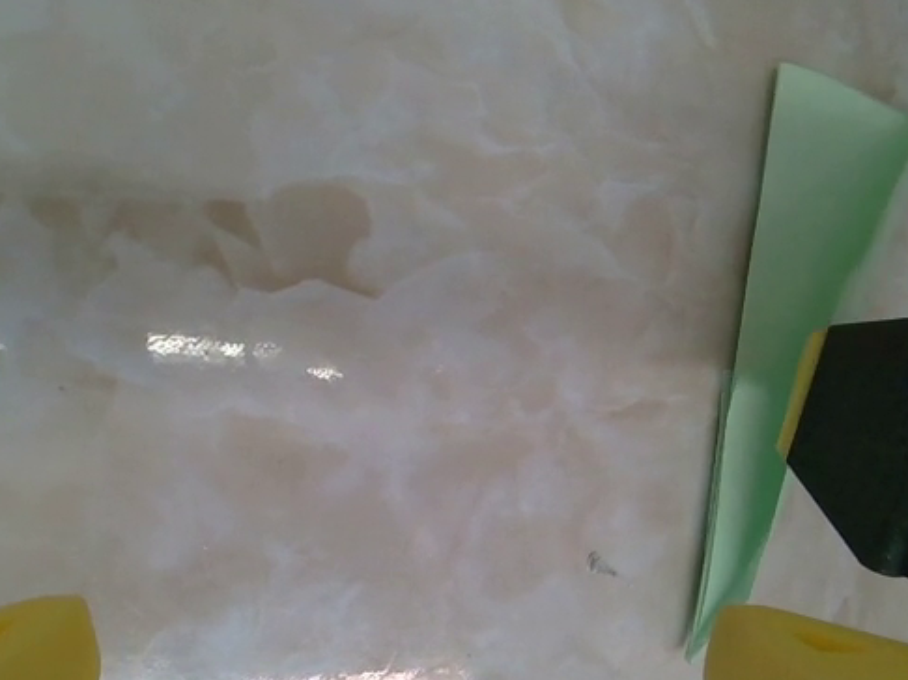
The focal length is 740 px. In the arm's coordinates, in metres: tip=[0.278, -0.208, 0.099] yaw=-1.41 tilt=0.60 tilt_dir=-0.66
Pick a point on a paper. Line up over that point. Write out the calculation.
Paper: pixel (839, 146)
Where the gripper would land: (233, 494)
Offset right in the picture ~ 0.205 m
Offset up in the picture ~ 0.102 m
Picture right, in the arm's axes = (cos(yaw), sin(yaw)) = (cos(-1.41), sin(-1.41)) = (0.160, -0.987)
Picture up, in the arm's axes = (-sin(yaw), cos(yaw)) = (0.987, 0.160)
Move = offset right * picture right + offset up * picture up = 0.205 * (0.160, -0.987) + 0.102 * (0.987, 0.160) = (0.133, -0.186) m
Goal = tip + move = (0.278, -0.208) + (0.133, -0.186) = (0.411, -0.394) m
Length of the move = sqrt(0.133**2 + (-0.186)**2) = 0.229 m
Already lined up (within 0.02 m)? 0.229 >= 0.02, so no
